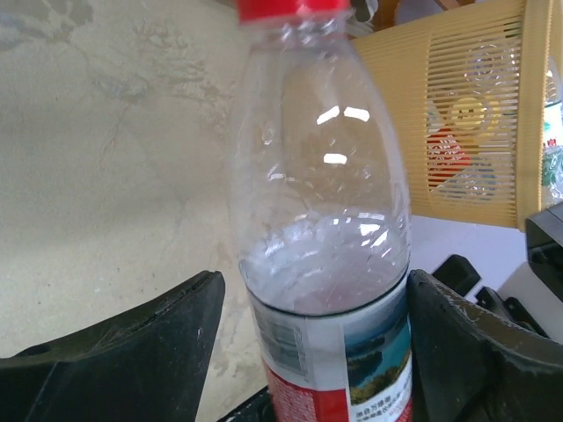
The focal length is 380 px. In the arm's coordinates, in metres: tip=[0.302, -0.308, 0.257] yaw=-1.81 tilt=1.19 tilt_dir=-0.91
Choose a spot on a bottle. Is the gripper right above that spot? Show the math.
Bottle: at (329, 371)
Spot straight below the gripper: (47, 240)
Gap right in the picture ~ -0.014 m (measured parallel to the ground, though from here the point appears right of the landing spot)
Gap up in the picture ~ -0.029 m
Picture right, in the arm's axes = (cos(yaw), sin(yaw)) = (cos(-1.81), sin(-1.81)) = (-0.237, -0.972)
Picture up, in the arm's axes = (-sin(yaw), cos(yaw)) = (0.972, -0.237)
Move = gap right * picture right + gap up * picture up = -0.014 * (-0.237, -0.972) + (-0.029) * (0.972, -0.237) = (-0.025, 0.020) m
Goal = tip + move = (0.302, -0.308) + (-0.025, 0.020) = (0.277, -0.288) m
Length of the move = sqrt((-0.025)**2 + 0.020**2) = 0.032 m
Lined up (within 0.02 m)? 0.032 >= 0.02, so no
